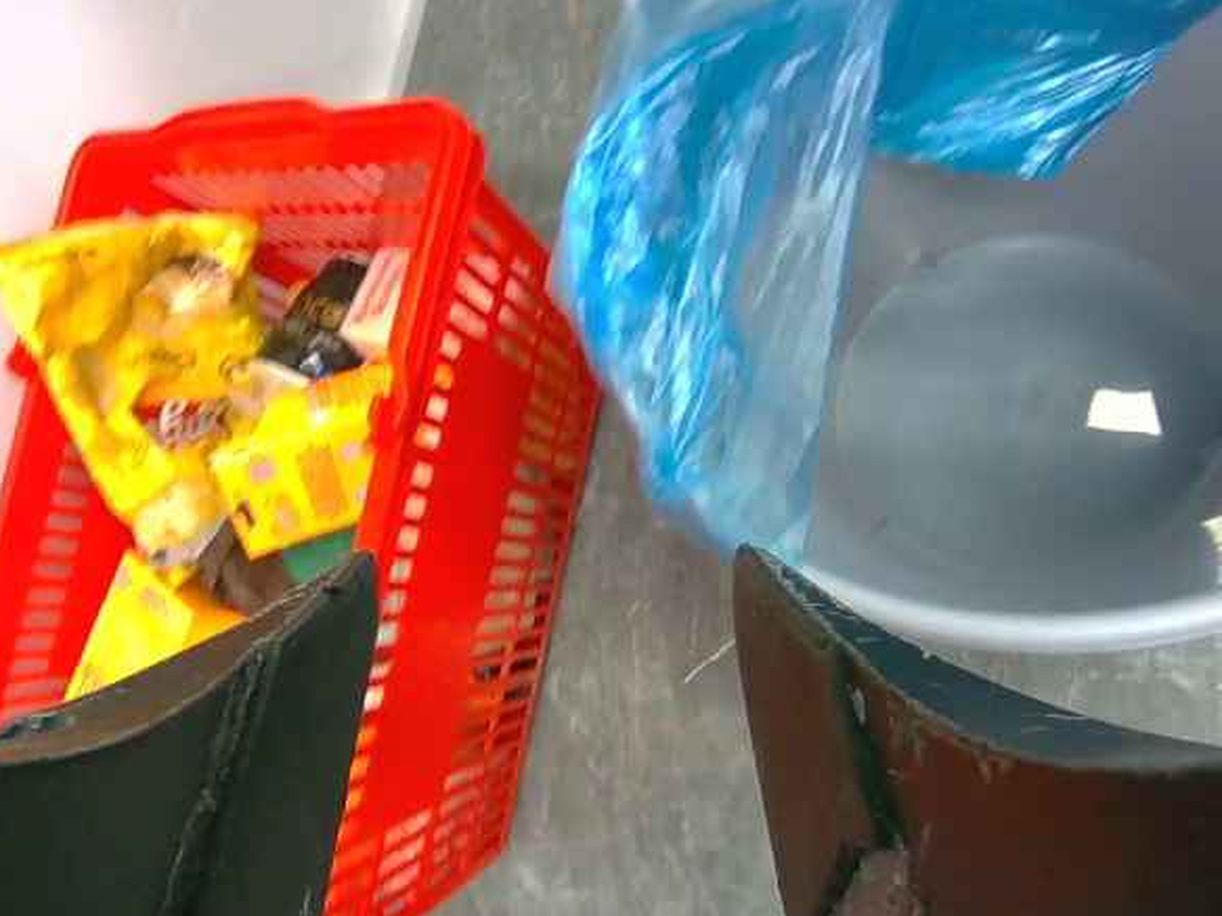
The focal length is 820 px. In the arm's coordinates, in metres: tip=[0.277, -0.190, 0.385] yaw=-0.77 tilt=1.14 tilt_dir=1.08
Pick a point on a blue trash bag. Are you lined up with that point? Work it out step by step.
Blue trash bag: pixel (715, 181)
Where the gripper would land, going straight down: (902, 610)
Offset right in the image: about 0.001 m
Offset up in the image: about 0.125 m
Image right, in the arm's axes = (cos(yaw), sin(yaw)) = (cos(-0.77), sin(-0.77)) = (0.718, -0.696)
Image up, in the arm's axes = (-sin(yaw), cos(yaw)) = (0.696, 0.718)
Move = offset right * image right + offset up * image up = 0.001 * (0.718, -0.696) + 0.125 * (0.696, 0.718) = (0.088, 0.089) m
New position = tip + move = (0.277, -0.190) + (0.088, 0.089) = (0.365, -0.101) m
Distance to move = sqrt(0.088^2 + 0.089^2) = 0.125 m
Lined up (within 0.02 m)? 0.125 >= 0.02, so no
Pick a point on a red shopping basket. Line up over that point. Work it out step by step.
Red shopping basket: pixel (483, 432)
Where the gripper would land, going straight down: (902, 610)
Offset right in the image: about -0.177 m
Offset up in the image: about 0.093 m
Image right, in the arm's axes = (cos(yaw), sin(yaw)) = (cos(-0.77), sin(-0.77)) = (0.718, -0.696)
Image up, in the arm's axes = (-sin(yaw), cos(yaw)) = (0.696, 0.718)
Move = offset right * image right + offset up * image up = -0.177 * (0.718, -0.696) + 0.093 * (0.696, 0.718) = (-0.062, 0.190) m
New position = tip + move = (0.277, -0.190) + (-0.062, 0.190) = (0.215, 0.000) m
Distance to move = sqrt((-0.062)^2 + 0.190^2) = 0.200 m
Already lined up (within 0.02 m)? 0.200 >= 0.02, so no
